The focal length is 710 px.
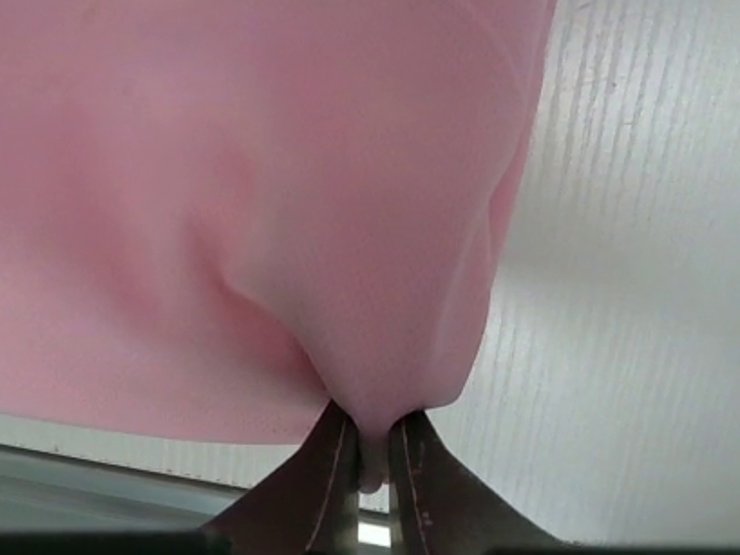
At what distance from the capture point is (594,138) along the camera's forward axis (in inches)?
8.22

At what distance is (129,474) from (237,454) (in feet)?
0.146

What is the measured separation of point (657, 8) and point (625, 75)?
0.061 ft

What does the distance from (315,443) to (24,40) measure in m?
0.161

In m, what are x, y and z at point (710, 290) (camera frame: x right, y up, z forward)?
(0.105, -0.004, 0.217)

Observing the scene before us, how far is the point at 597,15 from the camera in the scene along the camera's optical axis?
0.200 meters

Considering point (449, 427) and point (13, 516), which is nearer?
point (449, 427)

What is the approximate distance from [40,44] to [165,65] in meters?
0.039

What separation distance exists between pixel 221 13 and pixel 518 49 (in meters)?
0.081

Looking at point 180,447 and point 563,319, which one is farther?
point 180,447

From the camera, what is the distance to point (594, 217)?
0.706 feet

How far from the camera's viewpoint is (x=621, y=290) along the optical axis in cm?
22.1

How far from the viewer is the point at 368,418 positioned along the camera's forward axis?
13.3 cm

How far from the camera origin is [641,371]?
0.228 m

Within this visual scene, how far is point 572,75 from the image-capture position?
0.672 ft

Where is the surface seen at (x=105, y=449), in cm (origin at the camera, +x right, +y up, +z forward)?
(-10.0, -6.5, 26.4)

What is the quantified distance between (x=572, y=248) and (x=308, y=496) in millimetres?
153

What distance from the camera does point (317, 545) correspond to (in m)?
0.071

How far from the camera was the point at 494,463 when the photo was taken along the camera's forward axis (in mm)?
245

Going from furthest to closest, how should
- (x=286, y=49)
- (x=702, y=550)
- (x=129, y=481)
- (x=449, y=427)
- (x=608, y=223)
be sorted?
(x=129, y=481) > (x=449, y=427) > (x=608, y=223) > (x=286, y=49) > (x=702, y=550)

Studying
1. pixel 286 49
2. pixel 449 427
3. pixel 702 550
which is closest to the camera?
pixel 702 550

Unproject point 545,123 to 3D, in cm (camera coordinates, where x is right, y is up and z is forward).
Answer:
(5.1, 4.5, 20.9)

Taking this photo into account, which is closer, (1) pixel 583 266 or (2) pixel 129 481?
(1) pixel 583 266
